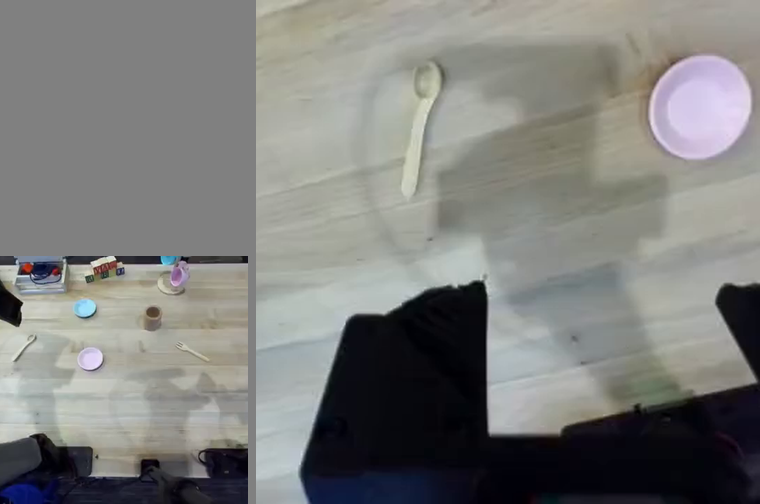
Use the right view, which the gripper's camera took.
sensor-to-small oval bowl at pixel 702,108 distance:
16.2 inches
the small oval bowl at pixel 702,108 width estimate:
3.2 inches
